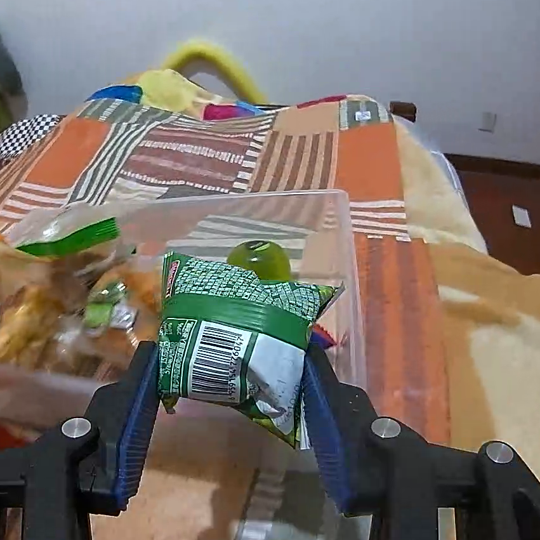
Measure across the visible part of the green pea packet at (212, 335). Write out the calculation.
Physical size ≈ 4.4 cm
Edges: (161, 321), (303, 362)
Size in pixels = √((303 − 161)² + (362 − 321)²) = 148 px
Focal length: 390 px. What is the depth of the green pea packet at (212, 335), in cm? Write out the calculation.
Depth = focal length × physical size / size in pixels = 390 × 4.4 / 148 = 11.6 cm
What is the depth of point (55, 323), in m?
0.211
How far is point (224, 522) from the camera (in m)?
0.159
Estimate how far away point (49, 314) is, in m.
0.216
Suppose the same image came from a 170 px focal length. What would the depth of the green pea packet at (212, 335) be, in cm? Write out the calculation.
Depth = focal length × physical size / size in pixels = 170 × 4.4 / 148 = 5.1 cm
